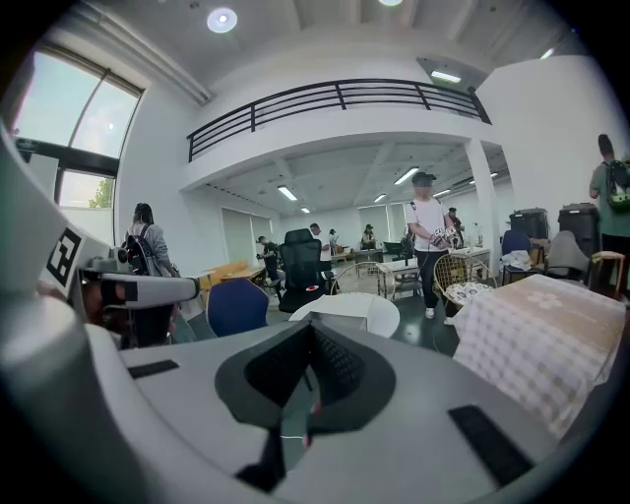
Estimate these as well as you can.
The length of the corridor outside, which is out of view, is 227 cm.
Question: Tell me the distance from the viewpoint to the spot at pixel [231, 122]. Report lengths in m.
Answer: 2.05

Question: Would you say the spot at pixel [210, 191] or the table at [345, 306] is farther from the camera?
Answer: spot at pixel [210, 191]

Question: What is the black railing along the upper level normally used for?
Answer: It is normally used to keep people from falling off the raised level.

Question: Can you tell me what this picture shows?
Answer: It shows a fisheye view from a gripper of a bright, white-walled hall with a balcony, where several people stand among tables and chairs.

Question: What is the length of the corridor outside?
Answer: The corridor outside is 227 cm long.

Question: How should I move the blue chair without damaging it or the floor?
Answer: Hold it firmly by its frame or the sides of its seat and lift it rather than dragging it.

